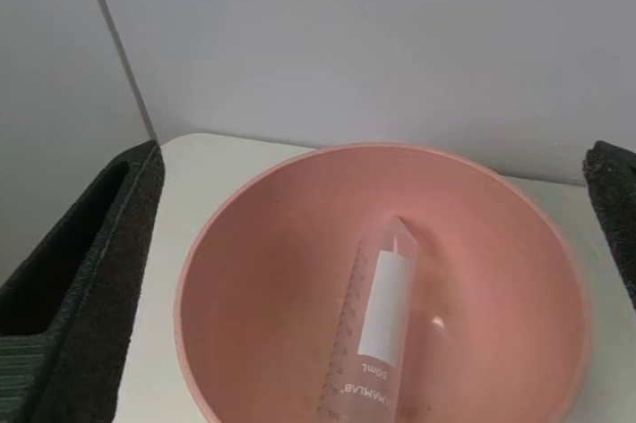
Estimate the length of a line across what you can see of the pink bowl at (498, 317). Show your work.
Real size ≈ 14.5 cm
Opposite edges: (175, 311), (588, 316)
Apparent size = √((588 − 175)² + (316 − 311)²) = 413 px
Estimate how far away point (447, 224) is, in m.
0.268
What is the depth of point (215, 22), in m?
0.313
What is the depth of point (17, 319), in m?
0.077
